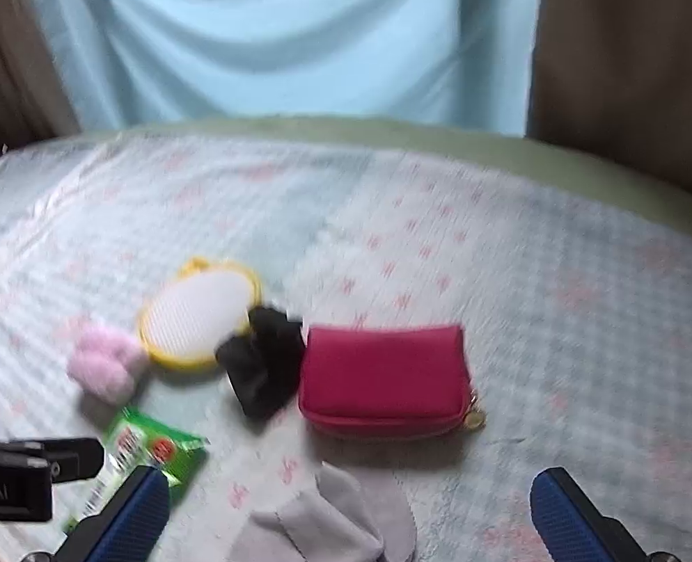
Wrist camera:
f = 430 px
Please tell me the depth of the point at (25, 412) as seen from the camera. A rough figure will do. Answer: 29 centimeters
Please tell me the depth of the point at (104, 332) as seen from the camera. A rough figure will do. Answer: 28 centimeters
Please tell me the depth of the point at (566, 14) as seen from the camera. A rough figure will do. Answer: 39 centimeters
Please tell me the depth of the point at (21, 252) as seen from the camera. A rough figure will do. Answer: 49 centimeters
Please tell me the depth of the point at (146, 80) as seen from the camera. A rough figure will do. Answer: 93 centimeters
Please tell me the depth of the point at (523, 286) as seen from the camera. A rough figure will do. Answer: 32 centimeters
